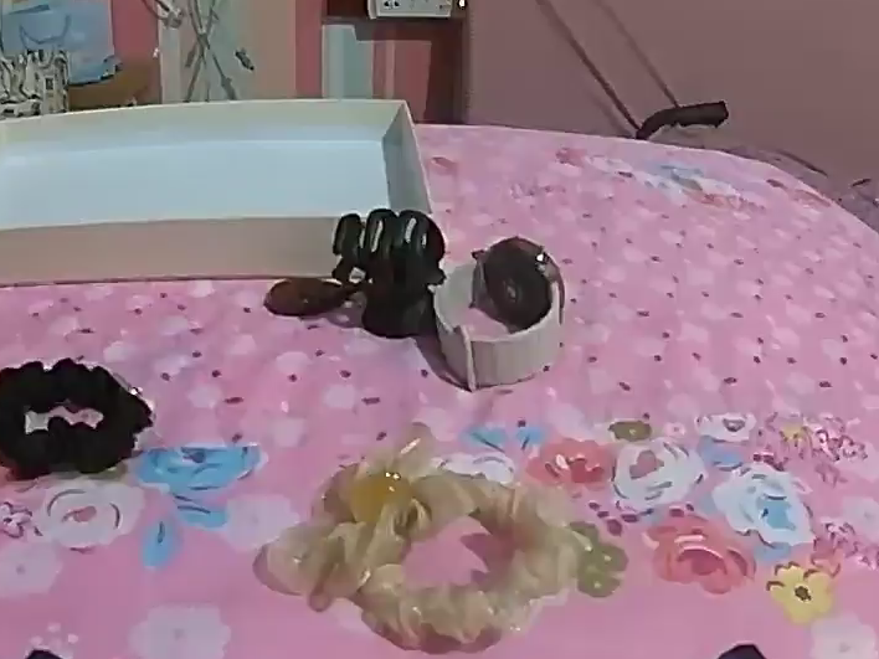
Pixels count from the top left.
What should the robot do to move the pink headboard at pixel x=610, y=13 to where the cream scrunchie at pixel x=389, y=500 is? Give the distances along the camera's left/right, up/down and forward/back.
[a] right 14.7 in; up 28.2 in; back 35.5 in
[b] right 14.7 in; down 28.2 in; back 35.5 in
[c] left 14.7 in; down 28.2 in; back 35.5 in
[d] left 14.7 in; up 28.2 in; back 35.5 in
c
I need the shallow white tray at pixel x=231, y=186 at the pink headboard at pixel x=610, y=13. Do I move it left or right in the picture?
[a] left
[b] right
b
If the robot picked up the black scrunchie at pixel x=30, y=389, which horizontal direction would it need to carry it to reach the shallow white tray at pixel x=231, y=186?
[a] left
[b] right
b
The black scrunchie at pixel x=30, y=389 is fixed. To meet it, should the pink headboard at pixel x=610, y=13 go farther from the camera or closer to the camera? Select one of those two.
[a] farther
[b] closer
b
